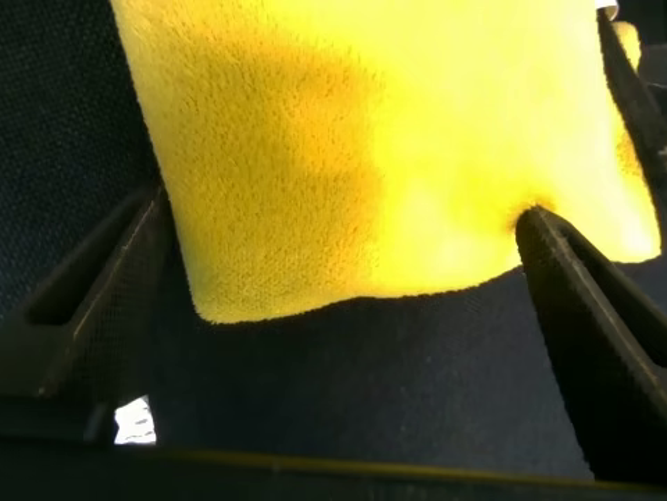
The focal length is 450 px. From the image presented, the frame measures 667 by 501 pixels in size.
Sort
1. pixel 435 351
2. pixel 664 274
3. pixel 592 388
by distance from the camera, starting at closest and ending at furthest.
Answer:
pixel 592 388 < pixel 435 351 < pixel 664 274

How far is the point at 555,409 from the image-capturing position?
0.842ft

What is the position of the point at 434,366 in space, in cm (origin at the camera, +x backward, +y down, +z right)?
(-20.0, 5.1, 4.4)

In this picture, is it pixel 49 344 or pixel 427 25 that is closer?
pixel 49 344

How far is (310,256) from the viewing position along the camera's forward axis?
109 millimetres

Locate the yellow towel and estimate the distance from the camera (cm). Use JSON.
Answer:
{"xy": [389, 139], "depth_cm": 10.8}

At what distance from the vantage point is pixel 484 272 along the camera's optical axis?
127mm

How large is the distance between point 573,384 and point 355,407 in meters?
0.102

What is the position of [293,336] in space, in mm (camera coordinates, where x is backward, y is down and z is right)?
(-160, 31, -14)

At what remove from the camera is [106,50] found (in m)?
0.112

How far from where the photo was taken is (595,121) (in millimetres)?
125

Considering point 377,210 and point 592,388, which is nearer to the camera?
point 592,388

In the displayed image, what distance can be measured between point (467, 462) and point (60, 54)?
23.7 cm

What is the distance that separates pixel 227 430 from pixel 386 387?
6.9 cm

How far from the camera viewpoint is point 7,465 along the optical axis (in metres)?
0.044

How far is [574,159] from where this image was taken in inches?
4.92

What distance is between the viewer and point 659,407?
0.072 metres

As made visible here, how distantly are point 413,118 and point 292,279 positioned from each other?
0.048 metres
